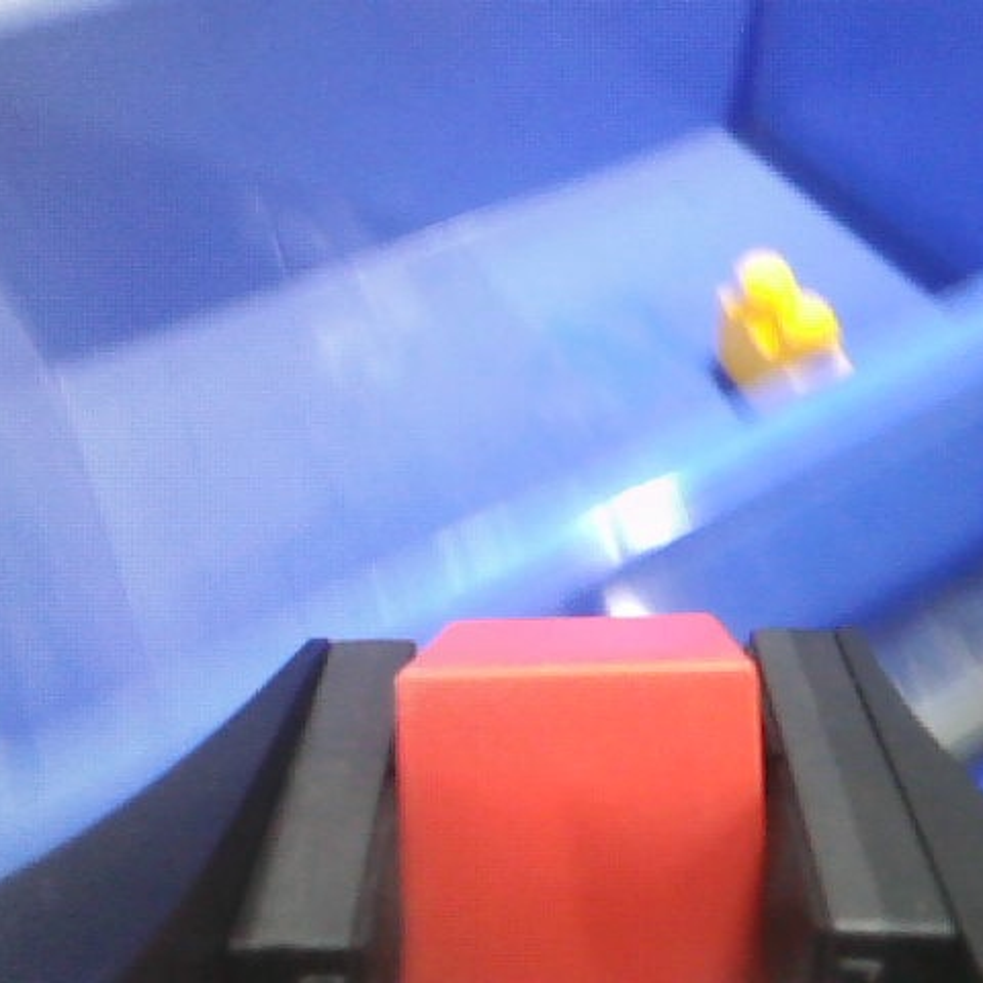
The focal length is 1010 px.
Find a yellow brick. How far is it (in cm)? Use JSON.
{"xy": [775, 330], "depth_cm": 45.1}
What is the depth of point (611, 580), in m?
0.233
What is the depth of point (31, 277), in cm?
46.5
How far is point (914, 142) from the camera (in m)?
0.516
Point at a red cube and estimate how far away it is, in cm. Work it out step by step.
Pixel: (576, 779)
Endpoints: (400, 798), (764, 798)
Size in pixels = 764 − 400 = 364 px
Physical size ≈ 3.4 cm
Distance from the camera = focal length × physical size / size in pixels = 1010 × 3.4 / 364 = 9.4 cm
